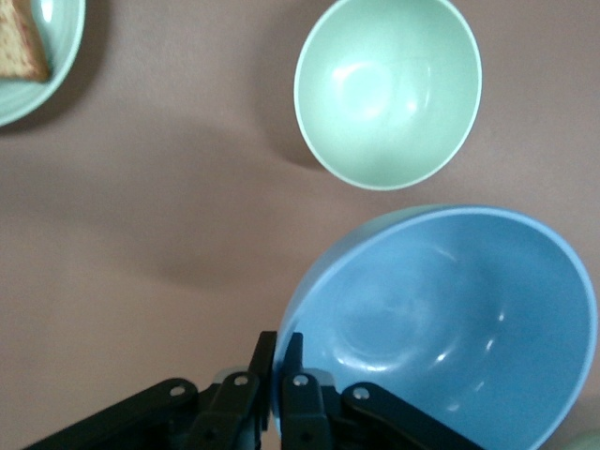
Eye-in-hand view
- 3D distance between the spot at pixel column 332, row 426 and the spot at pixel column 462, row 207 (centimeters): 8.6
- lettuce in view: 0
- blue bowl position in the image: column 450, row 319
